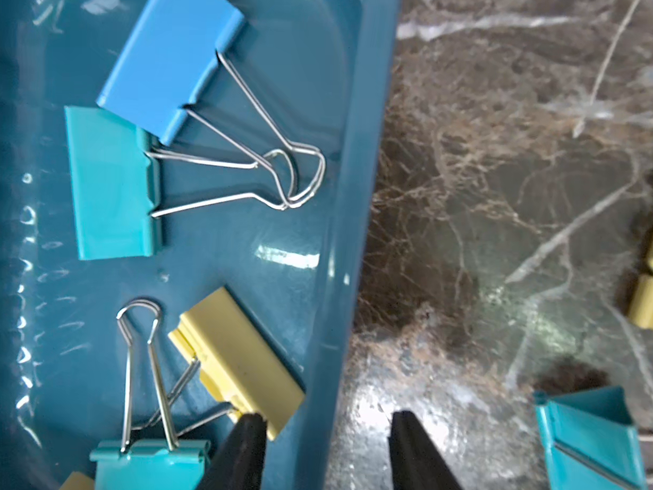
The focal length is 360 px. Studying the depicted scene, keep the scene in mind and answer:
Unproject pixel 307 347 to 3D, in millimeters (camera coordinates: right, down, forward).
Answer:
(-7, 36, 136)

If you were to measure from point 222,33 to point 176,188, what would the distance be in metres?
0.06

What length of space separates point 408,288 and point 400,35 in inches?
3.14

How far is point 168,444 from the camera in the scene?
14.5cm

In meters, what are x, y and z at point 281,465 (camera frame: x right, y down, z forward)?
(-0.018, 0.082, 0.146)

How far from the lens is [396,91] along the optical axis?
0.390 feet

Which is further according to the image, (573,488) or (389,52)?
(573,488)

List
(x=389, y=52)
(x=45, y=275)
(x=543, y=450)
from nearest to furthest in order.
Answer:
(x=389, y=52) → (x=543, y=450) → (x=45, y=275)

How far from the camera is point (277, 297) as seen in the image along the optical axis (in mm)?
135

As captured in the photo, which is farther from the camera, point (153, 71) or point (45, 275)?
point (45, 275)

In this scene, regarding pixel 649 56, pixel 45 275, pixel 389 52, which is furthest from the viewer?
pixel 45 275

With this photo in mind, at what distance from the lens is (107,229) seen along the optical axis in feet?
0.43

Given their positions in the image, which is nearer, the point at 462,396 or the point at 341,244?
the point at 341,244

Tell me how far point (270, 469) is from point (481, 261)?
112 mm

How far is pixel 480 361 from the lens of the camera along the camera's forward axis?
0.414ft

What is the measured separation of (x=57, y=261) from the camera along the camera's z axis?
0.15 metres

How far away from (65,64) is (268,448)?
165 mm

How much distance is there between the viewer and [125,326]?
5.99 inches

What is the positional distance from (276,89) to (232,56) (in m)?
0.02

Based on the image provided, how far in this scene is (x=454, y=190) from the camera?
0.12 metres

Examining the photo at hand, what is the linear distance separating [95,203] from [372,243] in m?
0.10

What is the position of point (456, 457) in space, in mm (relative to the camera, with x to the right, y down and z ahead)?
(47, 72, 133)

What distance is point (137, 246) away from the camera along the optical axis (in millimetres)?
134
